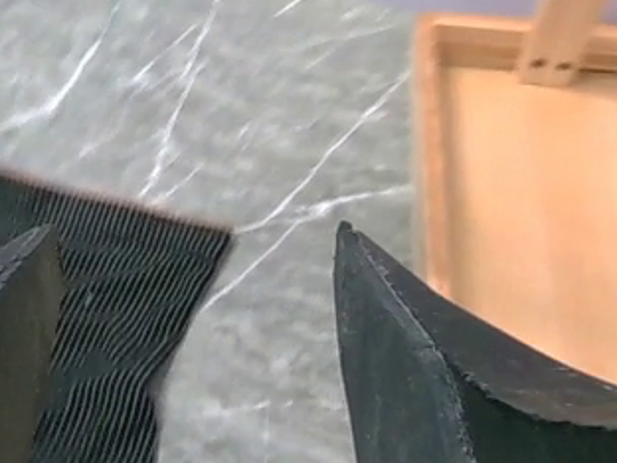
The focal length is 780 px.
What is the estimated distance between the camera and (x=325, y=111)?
68.8 cm

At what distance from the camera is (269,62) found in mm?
722

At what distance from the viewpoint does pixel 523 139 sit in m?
0.670

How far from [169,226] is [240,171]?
0.263 ft

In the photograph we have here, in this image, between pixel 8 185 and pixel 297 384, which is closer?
pixel 297 384

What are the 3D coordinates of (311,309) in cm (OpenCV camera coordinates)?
(0.1, 5.5, 57.1)

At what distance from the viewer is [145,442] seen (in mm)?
504

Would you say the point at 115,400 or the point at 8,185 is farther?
the point at 8,185

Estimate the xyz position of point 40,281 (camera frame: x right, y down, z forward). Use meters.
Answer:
(-0.046, 0.009, 0.131)

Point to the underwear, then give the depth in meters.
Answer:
(198,242), 0.596 meters

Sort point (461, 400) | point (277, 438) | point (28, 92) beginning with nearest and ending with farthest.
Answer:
point (461, 400) → point (277, 438) → point (28, 92)

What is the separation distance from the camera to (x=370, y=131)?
677mm

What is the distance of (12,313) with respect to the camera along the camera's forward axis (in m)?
0.114

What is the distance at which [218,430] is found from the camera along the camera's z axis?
1.685 ft

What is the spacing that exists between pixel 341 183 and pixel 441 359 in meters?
0.555

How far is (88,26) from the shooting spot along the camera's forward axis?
0.741 m

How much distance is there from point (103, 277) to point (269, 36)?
305 mm

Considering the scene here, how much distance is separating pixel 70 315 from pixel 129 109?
0.696ft
